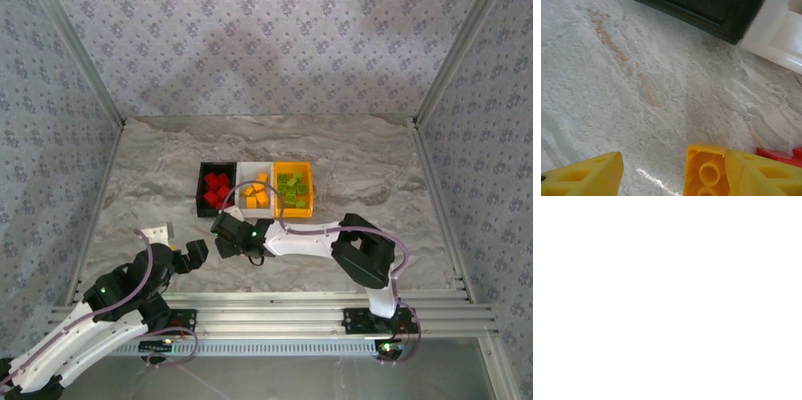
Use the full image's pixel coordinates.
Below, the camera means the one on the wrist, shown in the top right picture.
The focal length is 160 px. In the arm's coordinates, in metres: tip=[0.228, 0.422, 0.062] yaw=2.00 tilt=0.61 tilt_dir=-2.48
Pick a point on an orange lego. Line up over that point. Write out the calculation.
Orange lego: pixel (706, 176)
Spot straight below the gripper: (681, 147)
Error right in the picture ≈ 0.019 m
Error up in the picture ≈ -0.016 m
Picture right, in the arm's axes = (cos(yaw), sin(yaw)) = (cos(2.00), sin(2.00)) = (-0.416, 0.909)
Picture up, in the arm's axes = (-sin(yaw), cos(yaw)) = (-0.909, -0.416)
Move = error right * picture right + error up * picture up = 0.019 * (-0.416, 0.909) + (-0.016) * (-0.909, -0.416) = (0.007, 0.024) m
New position = tip + move = (0.228, 0.422) + (0.007, 0.024) = (0.235, 0.446) m
Length of the move = sqrt(0.007^2 + 0.024^2) = 0.025 m
Lined up to begin with (within 0.02 m)? 0.025 >= 0.02, so no
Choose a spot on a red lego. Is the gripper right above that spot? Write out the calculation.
Red lego: pixel (781, 155)
Spot straight below the gripper: (681, 147)
Error right in the picture ≈ 0.071 m
Error up in the picture ≈ -0.004 m
Picture right, in the arm's axes = (cos(yaw), sin(yaw)) = (cos(2.00), sin(2.00)) = (-0.416, 0.909)
Picture up, in the arm's axes = (-sin(yaw), cos(yaw)) = (-0.909, -0.416)
Move = error right * picture right + error up * picture up = 0.071 * (-0.416, 0.909) + (-0.004) * (-0.909, -0.416) = (-0.026, 0.066) m
New position = tip + move = (0.228, 0.422) + (-0.026, 0.066) = (0.202, 0.488) m
Length of the move = sqrt((-0.026)^2 + 0.066^2) = 0.071 m
Lined up (within 0.02 m)? 0.071 >= 0.02, so no
